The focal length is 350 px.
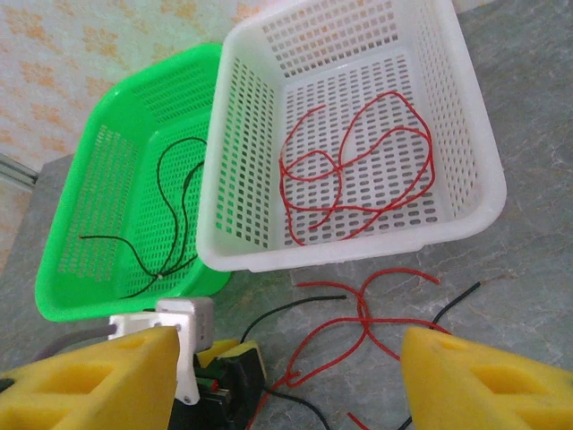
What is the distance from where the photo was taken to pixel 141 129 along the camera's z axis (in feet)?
1.960

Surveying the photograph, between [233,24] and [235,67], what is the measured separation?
7.6cm

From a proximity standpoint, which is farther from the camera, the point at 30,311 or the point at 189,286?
the point at 30,311

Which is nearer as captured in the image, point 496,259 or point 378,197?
point 496,259

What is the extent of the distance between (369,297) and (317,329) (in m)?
0.062

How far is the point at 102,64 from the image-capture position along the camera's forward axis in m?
0.536

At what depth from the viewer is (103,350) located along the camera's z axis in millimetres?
75

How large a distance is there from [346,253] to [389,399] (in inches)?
5.77

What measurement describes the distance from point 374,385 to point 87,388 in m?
0.298

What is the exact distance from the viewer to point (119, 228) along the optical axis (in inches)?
20.80

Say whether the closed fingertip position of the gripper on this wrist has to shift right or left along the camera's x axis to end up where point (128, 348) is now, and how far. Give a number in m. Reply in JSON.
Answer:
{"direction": "left", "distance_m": 0.036}

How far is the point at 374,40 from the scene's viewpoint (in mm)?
461

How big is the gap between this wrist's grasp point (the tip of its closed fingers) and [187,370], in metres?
0.196

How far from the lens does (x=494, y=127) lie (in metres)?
0.370

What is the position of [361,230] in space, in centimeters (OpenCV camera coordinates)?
(7.6, 2.0, 37.5)

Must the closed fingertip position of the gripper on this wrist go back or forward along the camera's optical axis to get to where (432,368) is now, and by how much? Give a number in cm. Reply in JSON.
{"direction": "back", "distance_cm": 1.8}

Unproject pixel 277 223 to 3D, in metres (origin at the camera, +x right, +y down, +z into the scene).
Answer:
(-0.016, 0.014, 0.423)

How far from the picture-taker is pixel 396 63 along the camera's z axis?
0.454 m

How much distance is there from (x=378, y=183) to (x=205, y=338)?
24.1cm

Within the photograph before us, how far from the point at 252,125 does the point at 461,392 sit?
0.415 m

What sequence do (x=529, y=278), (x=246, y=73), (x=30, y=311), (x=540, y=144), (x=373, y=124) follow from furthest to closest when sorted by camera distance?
(x=30, y=311), (x=246, y=73), (x=373, y=124), (x=540, y=144), (x=529, y=278)

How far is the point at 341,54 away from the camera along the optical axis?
0.480 m

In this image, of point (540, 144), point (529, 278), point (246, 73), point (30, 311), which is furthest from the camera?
point (30, 311)

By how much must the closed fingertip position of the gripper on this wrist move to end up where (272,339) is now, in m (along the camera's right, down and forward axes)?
(-0.019, 0.102, 0.283)

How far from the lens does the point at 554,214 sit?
313mm

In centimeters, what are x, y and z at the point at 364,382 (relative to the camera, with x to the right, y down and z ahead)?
(6.9, 15.8, 32.1)

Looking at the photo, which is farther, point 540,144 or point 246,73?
point 246,73
